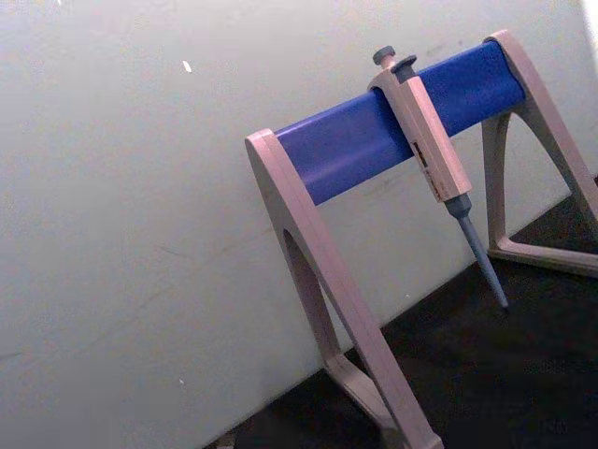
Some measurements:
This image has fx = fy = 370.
The depth of the surface at (x=184, y=428) is 40.4 centimetres.
The surface at (x=62, y=377) sits 37.2 centimetres from the camera.
Of the surface at (x=397, y=190) and the surface at (x=143, y=27), nearest the camera position is the surface at (x=143, y=27).
The front-to-back separation from the surface at (x=30, y=125) back to the surface at (x=549, y=18) is 17.8 centimetres.
Along the camera's viewing axis, the surface at (x=111, y=406) is 38.2 centimetres out.
